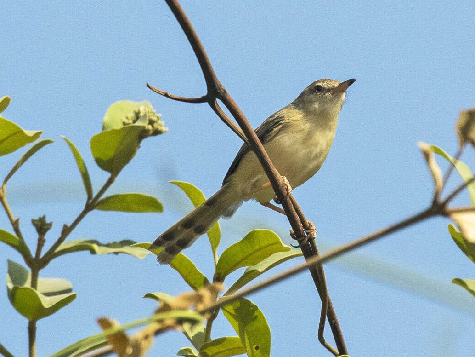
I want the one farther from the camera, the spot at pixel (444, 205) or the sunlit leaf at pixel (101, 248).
I'd go with the sunlit leaf at pixel (101, 248).
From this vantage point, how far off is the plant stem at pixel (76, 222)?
Estimated at 40.9cm.
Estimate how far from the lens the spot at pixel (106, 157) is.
It's roughly 43.0cm from the lens.
